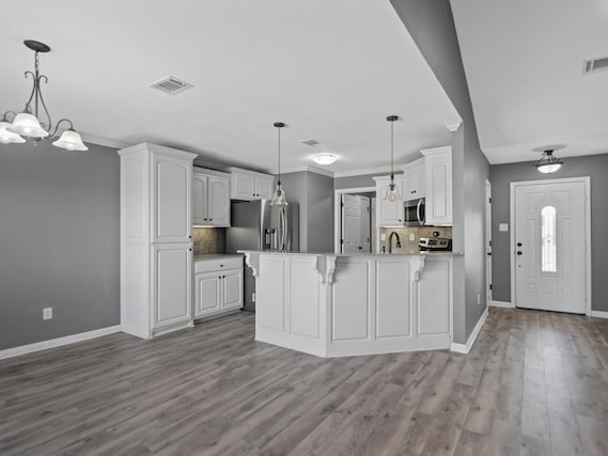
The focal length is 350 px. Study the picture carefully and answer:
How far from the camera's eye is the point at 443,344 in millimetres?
3717

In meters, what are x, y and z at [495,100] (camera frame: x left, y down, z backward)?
(-2.19, -1.45, -3.94)

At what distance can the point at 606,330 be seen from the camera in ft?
14.4

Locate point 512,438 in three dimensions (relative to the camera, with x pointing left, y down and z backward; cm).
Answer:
(-127, 128, -210)

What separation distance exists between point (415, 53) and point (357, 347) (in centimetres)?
271

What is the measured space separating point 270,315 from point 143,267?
65.2 inches

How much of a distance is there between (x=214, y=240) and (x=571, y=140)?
534cm

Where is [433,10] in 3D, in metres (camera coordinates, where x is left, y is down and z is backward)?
(-0.94, -1.58, -2.51)

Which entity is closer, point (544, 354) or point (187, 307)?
point (544, 354)

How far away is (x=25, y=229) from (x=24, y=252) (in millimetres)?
242

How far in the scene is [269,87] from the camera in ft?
9.17

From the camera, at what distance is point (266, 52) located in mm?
2275

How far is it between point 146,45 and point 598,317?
6537 millimetres

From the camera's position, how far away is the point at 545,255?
551 cm

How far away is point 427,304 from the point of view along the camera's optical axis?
3.72 m

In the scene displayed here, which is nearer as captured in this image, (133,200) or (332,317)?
(332,317)

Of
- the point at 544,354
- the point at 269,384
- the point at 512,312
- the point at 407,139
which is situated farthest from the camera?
the point at 512,312

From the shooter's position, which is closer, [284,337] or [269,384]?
[269,384]

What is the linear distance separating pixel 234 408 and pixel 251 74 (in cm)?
241

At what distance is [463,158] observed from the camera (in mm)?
3673

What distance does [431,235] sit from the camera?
5592 millimetres

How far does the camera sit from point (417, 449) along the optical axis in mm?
2005

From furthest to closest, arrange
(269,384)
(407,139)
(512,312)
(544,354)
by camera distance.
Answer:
1. (512,312)
2. (407,139)
3. (544,354)
4. (269,384)
